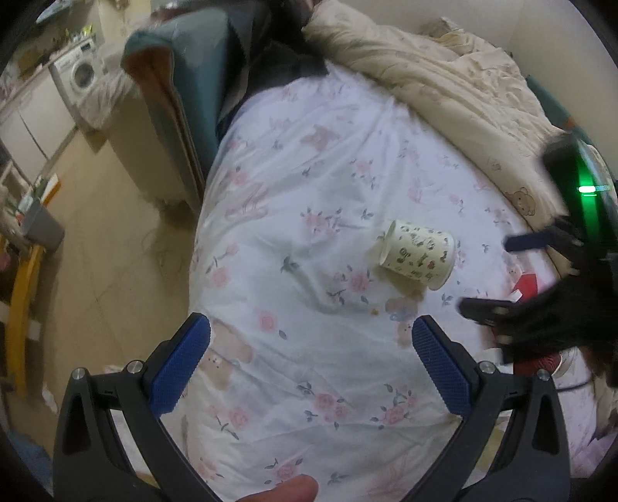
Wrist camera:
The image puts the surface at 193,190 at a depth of thirty-four centimetres.
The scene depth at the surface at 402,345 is twenty-three centimetres.
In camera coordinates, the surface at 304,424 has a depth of eighteen centimetres.
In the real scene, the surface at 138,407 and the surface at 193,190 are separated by thirty-five centimetres, point to point.
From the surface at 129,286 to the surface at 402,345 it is eighty-seven centimetres.
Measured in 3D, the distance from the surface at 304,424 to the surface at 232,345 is ten centimetres.
